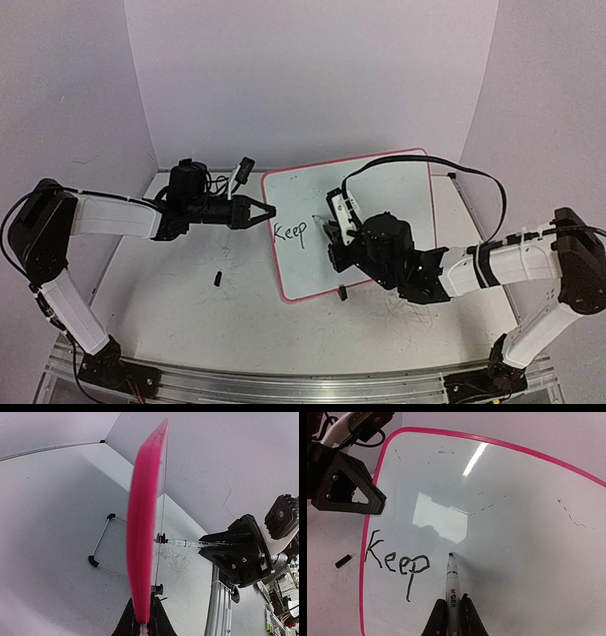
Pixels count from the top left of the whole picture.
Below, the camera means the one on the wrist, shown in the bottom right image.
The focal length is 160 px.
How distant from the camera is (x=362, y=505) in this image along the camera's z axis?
146 mm

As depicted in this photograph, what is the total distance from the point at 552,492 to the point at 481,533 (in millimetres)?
78

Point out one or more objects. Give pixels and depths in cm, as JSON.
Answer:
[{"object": "slim marker", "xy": [452, 585], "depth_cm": 10.5}]

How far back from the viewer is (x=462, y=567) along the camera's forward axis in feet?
0.48

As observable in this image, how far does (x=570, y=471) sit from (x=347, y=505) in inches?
8.99

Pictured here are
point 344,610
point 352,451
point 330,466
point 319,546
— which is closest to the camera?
point 330,466

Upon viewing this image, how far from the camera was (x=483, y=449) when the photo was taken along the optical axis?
136 millimetres

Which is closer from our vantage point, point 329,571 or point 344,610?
point 344,610

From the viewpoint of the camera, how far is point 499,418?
0.45 meters

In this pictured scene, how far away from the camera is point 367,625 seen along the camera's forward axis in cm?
17.1

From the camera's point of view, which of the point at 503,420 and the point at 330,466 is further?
the point at 503,420

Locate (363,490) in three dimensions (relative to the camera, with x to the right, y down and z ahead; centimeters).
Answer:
(-9.4, -3.4, 14.4)

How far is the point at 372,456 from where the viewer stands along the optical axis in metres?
0.65

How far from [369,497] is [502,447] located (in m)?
0.14

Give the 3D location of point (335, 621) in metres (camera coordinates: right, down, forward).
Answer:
(-0.222, 0.179, 0.201)

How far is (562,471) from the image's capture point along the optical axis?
0.13 meters

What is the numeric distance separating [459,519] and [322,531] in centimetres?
44.5

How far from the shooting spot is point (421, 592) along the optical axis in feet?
0.51
